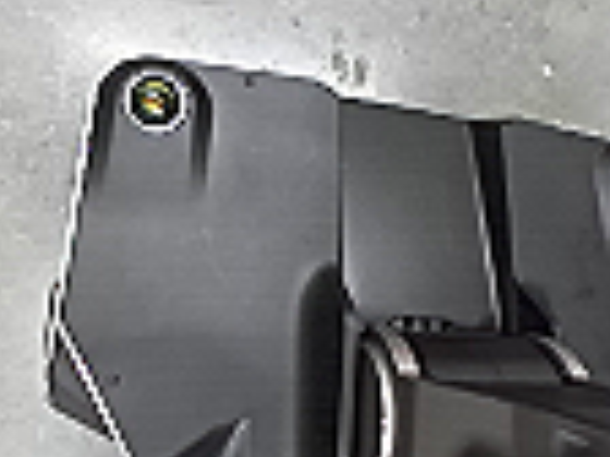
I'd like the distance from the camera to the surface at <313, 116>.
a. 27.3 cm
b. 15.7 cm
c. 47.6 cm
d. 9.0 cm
c. 47.6 cm
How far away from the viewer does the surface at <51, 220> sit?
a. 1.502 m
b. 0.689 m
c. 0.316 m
b. 0.689 m
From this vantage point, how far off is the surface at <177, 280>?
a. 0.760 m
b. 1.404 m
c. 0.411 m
c. 0.411 m
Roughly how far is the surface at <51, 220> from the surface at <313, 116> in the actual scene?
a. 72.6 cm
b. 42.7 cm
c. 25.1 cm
b. 42.7 cm
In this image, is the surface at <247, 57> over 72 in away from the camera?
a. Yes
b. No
b. No
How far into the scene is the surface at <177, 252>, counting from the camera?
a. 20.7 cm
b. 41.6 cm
b. 41.6 cm
